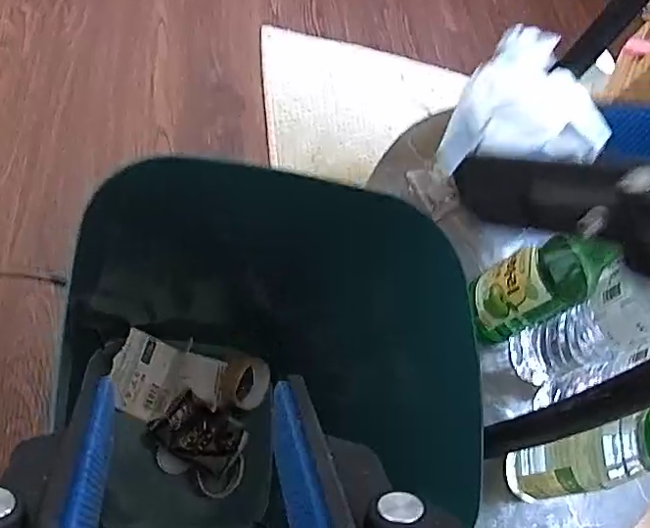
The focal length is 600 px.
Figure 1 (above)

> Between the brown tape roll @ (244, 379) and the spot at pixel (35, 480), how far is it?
Approx. 47.8 centimetres
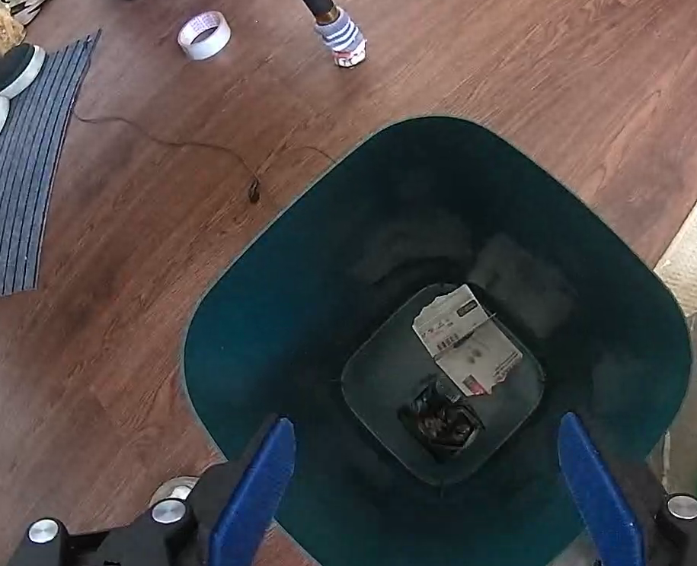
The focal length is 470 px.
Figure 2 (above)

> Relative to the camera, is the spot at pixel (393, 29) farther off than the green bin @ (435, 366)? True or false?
True
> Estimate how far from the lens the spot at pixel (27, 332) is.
Approx. 63.2 centimetres
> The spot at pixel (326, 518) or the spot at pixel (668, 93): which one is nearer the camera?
The spot at pixel (326, 518)
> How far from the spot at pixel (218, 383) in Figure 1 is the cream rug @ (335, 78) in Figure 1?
Approx. 43.2 centimetres
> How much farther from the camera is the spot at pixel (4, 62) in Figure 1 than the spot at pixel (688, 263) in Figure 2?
14.4 centimetres
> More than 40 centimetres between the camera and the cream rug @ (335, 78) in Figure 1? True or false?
True
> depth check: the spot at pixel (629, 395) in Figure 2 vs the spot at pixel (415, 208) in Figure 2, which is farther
The spot at pixel (415, 208) in Figure 2
